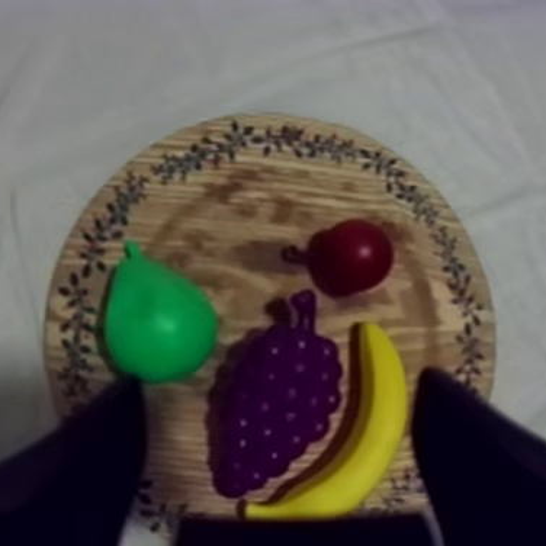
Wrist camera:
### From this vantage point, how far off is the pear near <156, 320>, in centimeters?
About 31.6 cm.

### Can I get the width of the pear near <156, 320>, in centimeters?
About 7.1 cm.

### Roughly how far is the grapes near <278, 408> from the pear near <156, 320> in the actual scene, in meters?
About 0.089 m.

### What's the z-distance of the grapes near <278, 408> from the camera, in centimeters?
About 32.9 cm.

